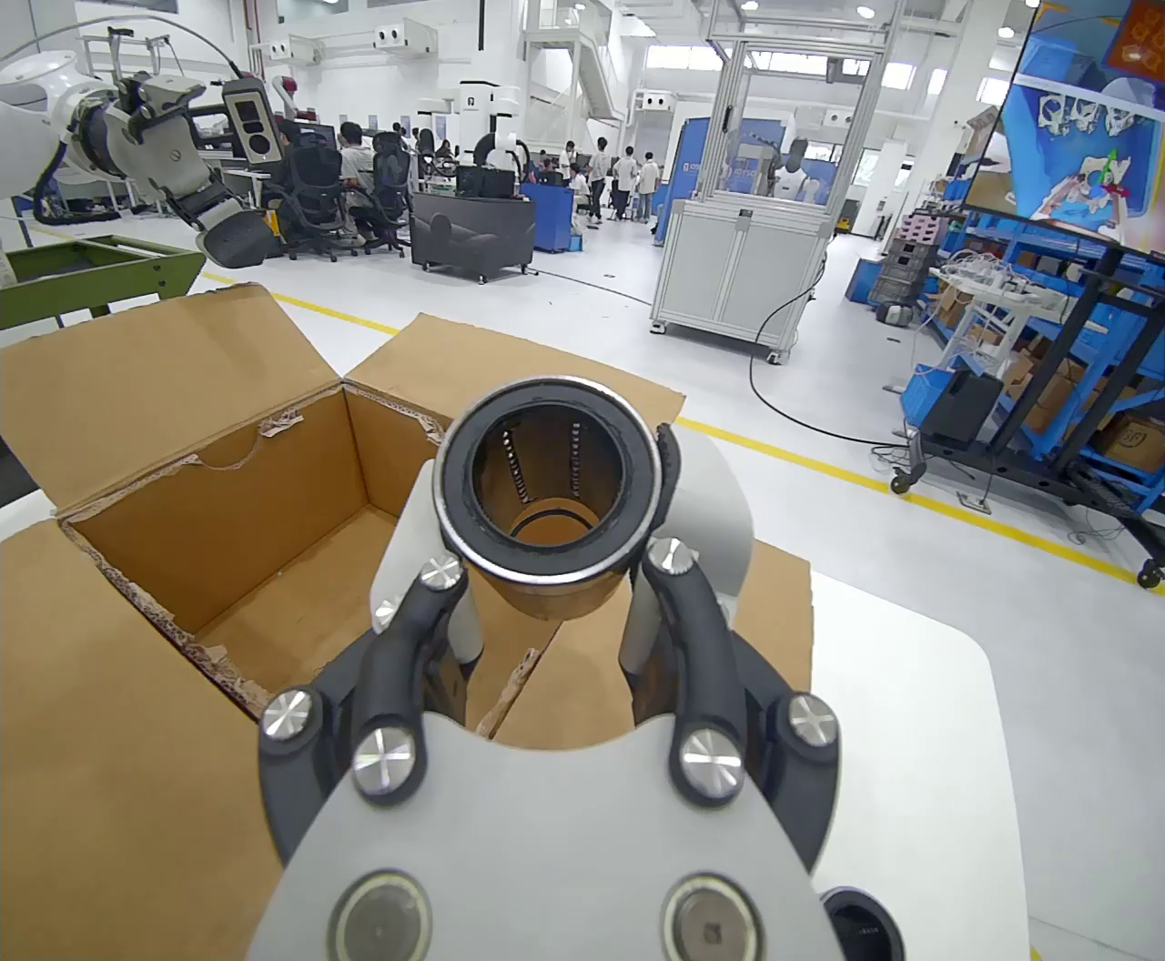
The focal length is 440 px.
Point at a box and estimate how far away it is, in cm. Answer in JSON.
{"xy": [228, 485], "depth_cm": 33.8}
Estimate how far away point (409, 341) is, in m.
0.439
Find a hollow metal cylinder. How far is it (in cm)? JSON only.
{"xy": [548, 479], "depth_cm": 12.2}
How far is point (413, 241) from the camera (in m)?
3.734
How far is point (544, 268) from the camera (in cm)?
425.6
